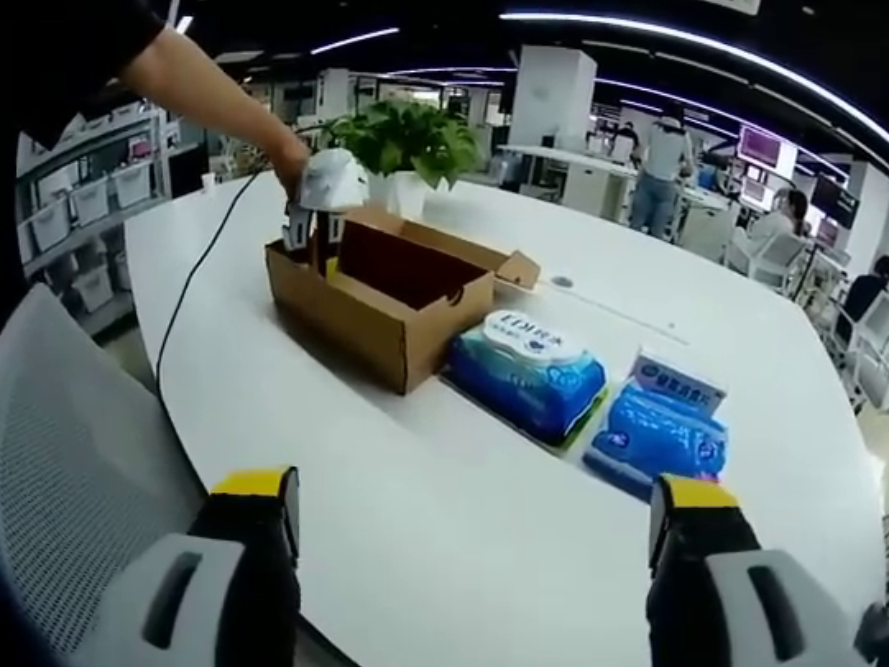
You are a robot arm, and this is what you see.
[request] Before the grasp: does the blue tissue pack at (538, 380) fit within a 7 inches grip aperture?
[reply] Yes
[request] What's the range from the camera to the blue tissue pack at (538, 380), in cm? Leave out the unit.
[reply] 30.8
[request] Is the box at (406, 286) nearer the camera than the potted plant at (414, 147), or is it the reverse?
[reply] box
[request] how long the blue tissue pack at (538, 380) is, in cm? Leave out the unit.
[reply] 14.6
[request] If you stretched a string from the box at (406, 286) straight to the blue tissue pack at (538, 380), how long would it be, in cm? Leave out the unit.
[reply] 26.3
